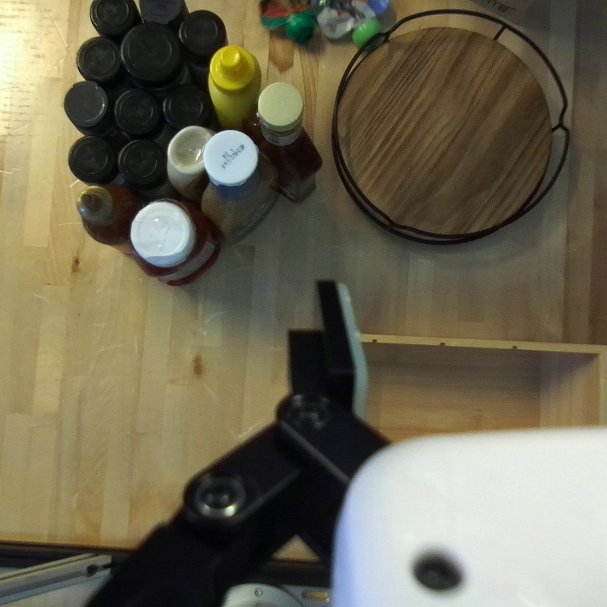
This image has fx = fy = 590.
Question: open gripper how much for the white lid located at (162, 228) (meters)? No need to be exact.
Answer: 0.05 m

